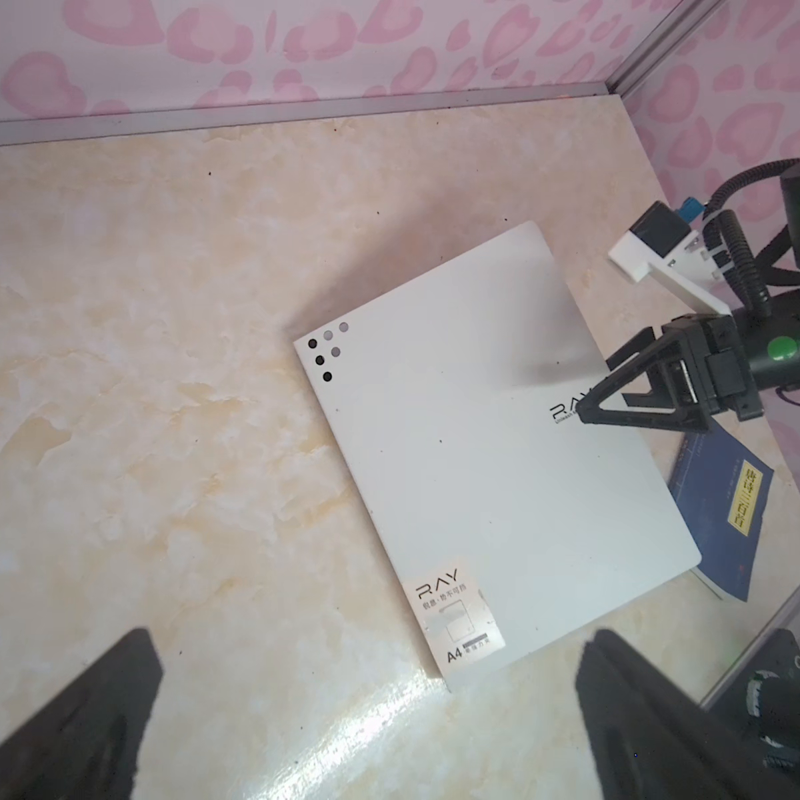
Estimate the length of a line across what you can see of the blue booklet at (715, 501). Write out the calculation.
Physical size ≈ 18.7 cm
Edge pixels: (700, 578), (730, 434)
Size in the image = √((730 - 700)² + (578 - 434)²) = 147 px
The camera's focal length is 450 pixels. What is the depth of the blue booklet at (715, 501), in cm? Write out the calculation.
Depth = focal length · physical size / size in the image = 450 · 18.7 / 147 = 57.2 cm
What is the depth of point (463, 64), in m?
0.547
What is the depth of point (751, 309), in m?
0.300
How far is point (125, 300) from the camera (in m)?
0.363
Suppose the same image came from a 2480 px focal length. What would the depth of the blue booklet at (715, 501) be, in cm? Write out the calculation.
Depth = focal length · physical size / size in the image = 2480 · 18.7 / 147 = 315.5 cm
